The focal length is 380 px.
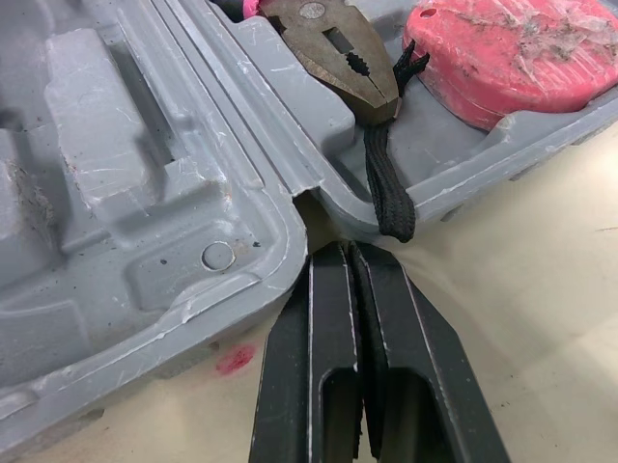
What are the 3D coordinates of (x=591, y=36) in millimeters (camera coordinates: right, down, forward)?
(82, -57, 110)

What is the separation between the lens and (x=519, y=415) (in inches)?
3.18

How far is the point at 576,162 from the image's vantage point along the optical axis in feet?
0.36

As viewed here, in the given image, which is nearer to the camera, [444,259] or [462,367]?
[462,367]

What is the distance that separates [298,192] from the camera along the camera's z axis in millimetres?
84

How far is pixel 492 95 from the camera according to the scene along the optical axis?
102mm

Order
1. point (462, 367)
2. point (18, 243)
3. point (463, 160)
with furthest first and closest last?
point (463, 160) → point (18, 243) → point (462, 367)

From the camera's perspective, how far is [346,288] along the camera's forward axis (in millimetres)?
77

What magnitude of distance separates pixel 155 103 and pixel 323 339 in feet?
0.25

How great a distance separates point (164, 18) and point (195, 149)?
0.05 metres

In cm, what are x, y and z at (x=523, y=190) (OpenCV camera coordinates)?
(6.0, -1.1, 10.5)

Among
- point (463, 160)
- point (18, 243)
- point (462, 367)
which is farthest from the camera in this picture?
point (463, 160)

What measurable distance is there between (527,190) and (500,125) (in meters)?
0.02

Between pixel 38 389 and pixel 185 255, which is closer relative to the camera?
pixel 38 389

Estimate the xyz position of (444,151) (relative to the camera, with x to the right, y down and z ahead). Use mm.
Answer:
(37, -22, 104)

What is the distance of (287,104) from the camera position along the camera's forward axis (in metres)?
0.10

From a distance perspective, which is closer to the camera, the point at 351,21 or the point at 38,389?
the point at 38,389

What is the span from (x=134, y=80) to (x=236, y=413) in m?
0.09

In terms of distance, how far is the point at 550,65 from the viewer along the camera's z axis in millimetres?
105

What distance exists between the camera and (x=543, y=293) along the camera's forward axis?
9.3cm

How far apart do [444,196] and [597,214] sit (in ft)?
0.17

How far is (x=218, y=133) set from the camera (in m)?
0.09
